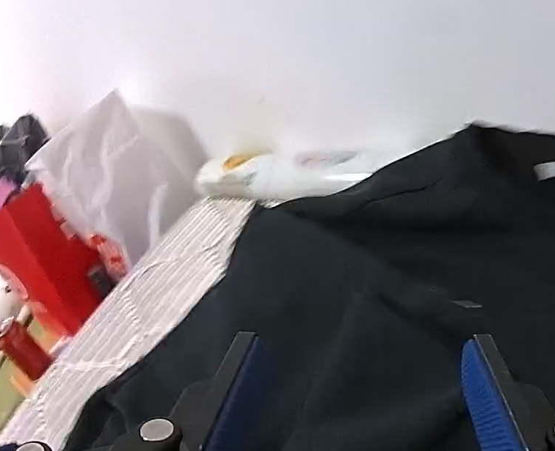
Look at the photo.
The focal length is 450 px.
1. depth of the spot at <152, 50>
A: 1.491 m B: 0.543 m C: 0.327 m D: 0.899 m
B
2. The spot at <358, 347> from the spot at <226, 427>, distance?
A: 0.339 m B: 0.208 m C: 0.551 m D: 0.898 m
B
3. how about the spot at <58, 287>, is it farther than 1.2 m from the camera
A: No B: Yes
A
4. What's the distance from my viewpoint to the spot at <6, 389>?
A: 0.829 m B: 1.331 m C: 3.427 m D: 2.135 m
A
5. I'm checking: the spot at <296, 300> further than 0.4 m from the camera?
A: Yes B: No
B
